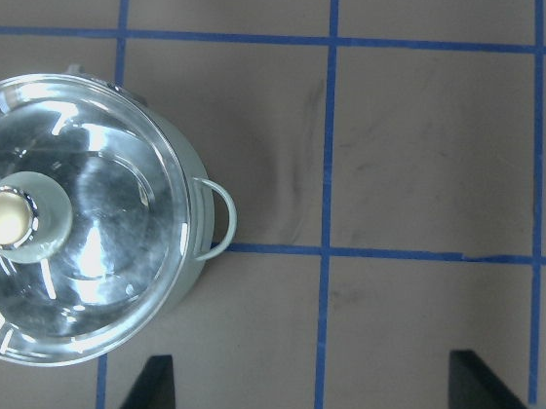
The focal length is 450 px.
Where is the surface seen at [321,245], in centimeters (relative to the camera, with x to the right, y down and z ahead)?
(5.3, 4.6, 49.9)

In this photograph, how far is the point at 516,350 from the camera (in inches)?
19.63

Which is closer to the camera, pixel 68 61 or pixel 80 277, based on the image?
pixel 80 277

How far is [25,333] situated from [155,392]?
0.31 m

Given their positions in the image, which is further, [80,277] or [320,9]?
[320,9]

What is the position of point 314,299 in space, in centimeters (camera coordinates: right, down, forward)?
(4.6, 10.5, 50.0)

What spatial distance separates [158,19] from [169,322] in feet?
1.10

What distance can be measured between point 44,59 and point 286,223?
32.5 cm

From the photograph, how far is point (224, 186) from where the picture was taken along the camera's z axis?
499mm

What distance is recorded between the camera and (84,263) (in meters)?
0.38

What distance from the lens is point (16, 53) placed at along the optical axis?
49.9 centimetres

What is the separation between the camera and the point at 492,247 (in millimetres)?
497

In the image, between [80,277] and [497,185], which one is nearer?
[80,277]

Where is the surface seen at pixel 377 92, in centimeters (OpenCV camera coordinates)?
(11.6, -12.4, 49.5)

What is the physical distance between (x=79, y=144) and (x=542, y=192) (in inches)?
18.88

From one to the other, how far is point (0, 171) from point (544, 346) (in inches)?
22.72

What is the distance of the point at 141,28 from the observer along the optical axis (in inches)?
19.55

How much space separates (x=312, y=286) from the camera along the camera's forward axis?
50.0 centimetres

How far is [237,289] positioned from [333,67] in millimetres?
268

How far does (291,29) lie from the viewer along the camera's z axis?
494mm

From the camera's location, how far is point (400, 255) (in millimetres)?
498
